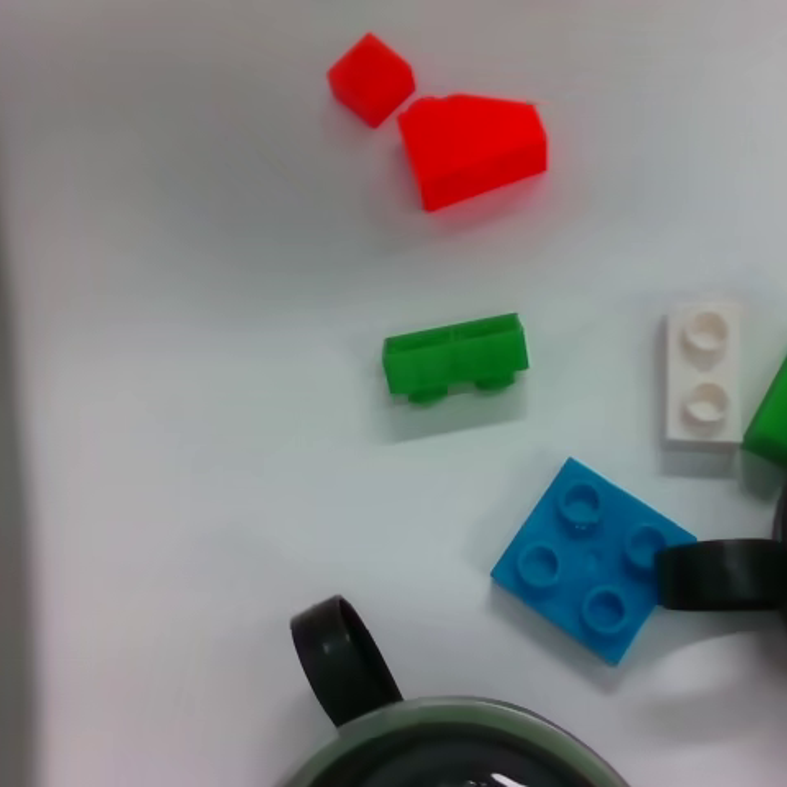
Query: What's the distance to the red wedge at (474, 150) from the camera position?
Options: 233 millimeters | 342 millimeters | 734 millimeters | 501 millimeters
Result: 233 millimeters
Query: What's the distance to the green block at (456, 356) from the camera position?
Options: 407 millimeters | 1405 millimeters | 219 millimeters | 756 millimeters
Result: 219 millimeters
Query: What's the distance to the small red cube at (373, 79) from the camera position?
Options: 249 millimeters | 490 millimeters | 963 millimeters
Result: 249 millimeters
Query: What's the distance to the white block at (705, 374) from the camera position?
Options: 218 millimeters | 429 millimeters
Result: 218 millimeters
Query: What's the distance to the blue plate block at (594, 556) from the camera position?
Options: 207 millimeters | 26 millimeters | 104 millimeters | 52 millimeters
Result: 207 millimeters
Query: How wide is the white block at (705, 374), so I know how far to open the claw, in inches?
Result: 0.6 inches
